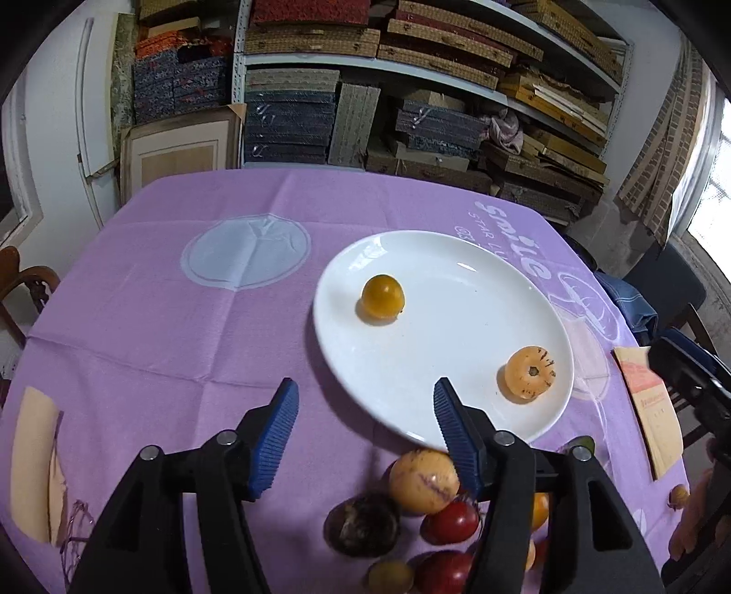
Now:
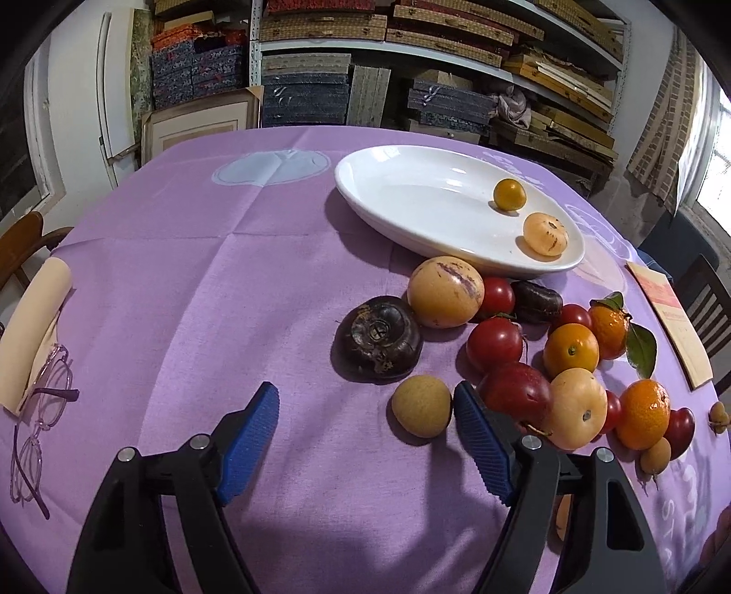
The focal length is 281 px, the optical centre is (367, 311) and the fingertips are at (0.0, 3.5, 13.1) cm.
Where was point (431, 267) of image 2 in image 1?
[411, 477]
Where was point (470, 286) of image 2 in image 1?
[445, 495]
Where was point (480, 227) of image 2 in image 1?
[466, 355]
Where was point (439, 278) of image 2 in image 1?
[418, 491]
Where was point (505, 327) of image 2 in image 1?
[464, 513]
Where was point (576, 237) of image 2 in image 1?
[565, 360]
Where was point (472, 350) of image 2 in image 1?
[437, 533]
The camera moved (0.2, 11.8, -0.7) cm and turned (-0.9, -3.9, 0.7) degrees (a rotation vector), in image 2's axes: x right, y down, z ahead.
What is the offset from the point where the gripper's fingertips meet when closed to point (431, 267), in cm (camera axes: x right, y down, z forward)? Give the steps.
Match in image 1: (411, 477)
Lens distortion: too large to triangulate
Depth by eye ~ 14.8 cm
Right of the camera = (x - centre x) * depth / focal length = (431 - 367) * 14.8 / 281 = 3.4 cm
Down from the camera = (y - centre y) * depth / focal length = (267 - 311) * 14.8 / 281 = -2.3 cm
Offset = (right, down, depth) - fingertips = (3.4, -2.3, 14.8) - (0.0, 3.5, 13.1) = (3.4, -5.8, 1.7) cm
Between the fingers? no
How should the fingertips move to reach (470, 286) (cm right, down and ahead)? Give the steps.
Match in image 1: (445, 495)
Lens distortion: too large to triangulate
Depth by eye ~ 14.1 cm
Right of the camera ~ 5.4 cm
Down from the camera ~ -1.3 cm
Offset = (right, down, depth) - fingertips = (5.4, -1.3, 14.1) - (0.0, 3.5, 13.1) = (5.4, -4.8, 1.0) cm
Between the fingers? no
